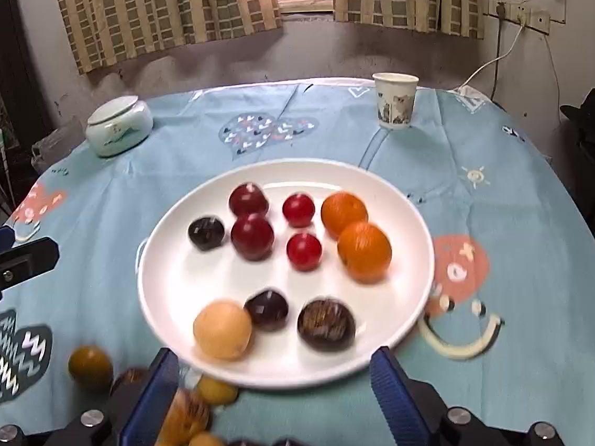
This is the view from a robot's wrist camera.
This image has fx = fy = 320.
Operator: Suppose the dark brown wrinkled fruit at (326,320) and the white oval plate at (180,278) traded containers that were each made to measure. Which would end up not fitting, the white oval plate at (180,278) or the dark brown wrinkled fruit at (326,320)?
Robot: the white oval plate
Operator: If the robot turns its camera a little to the left, does the paper cup move toward the middle of the view?
Robot: no
